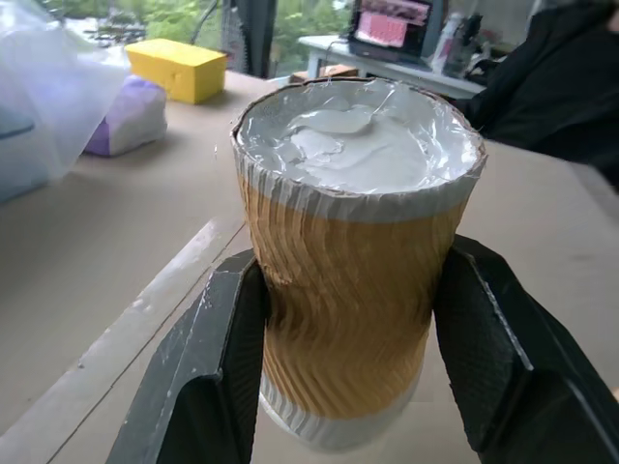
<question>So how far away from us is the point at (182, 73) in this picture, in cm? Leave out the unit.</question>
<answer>47.3</answer>
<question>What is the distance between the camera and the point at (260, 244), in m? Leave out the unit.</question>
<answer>0.079</answer>
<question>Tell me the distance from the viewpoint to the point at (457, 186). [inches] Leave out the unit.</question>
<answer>2.8</answer>
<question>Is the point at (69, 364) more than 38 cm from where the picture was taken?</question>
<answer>no</answer>
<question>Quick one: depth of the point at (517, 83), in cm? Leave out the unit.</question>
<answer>86.9</answer>
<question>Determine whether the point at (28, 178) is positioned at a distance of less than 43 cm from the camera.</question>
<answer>yes</answer>
